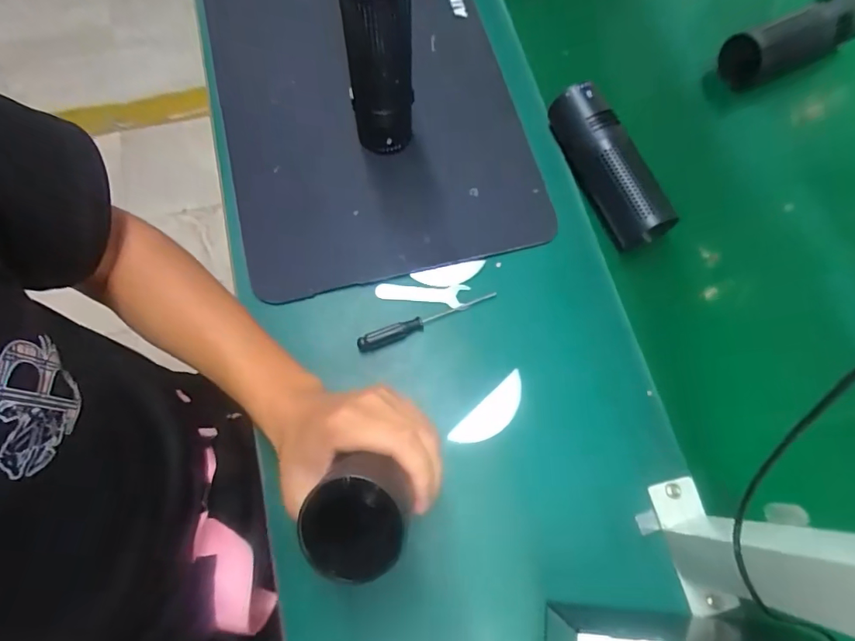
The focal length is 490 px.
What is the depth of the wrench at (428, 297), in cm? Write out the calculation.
Opposite edges: (375, 288), (469, 289)
Physical span across the view ≈ 8.8 cm
Span in pixels = √((469 - 375)² + (289 - 288)²) = 94 px
Depth = focal length × physical span / span in pixels = 490 × 8.8 / 94 = 45.9 cm
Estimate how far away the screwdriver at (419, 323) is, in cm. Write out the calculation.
Opposite edges: (357, 347), (496, 295)
Physical span across the view ≈ 13.3 cm
Span in pixels = √((496 - 357)² + (347 - 295)²) = 148 px
Depth = focal length × physical span / span in pixels = 490 × 13.3 / 148 = 44.0 cm
